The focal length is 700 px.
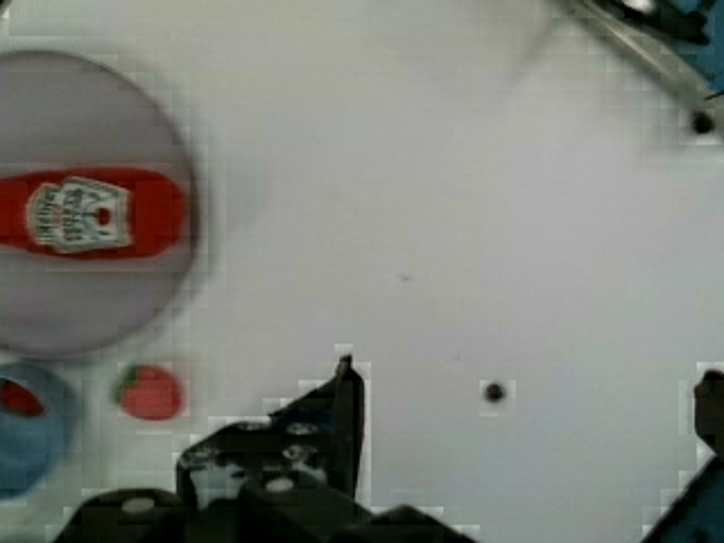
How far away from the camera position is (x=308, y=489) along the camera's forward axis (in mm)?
98

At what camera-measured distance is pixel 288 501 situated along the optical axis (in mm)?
95

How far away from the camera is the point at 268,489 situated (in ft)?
0.321

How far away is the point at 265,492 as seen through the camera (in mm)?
98

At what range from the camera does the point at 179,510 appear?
93 millimetres

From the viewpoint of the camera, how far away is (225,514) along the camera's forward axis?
9.9cm

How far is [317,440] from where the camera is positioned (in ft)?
0.391

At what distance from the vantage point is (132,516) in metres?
0.089
